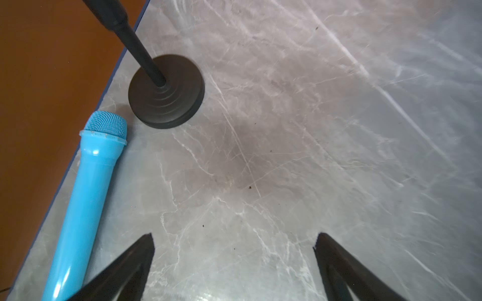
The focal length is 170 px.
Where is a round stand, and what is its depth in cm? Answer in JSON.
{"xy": [164, 107], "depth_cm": 24.1}
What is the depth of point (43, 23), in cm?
21.5
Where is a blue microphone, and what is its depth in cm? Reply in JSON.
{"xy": [104, 133], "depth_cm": 20.5}
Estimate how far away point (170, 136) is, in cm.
24.4
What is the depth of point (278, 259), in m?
0.193
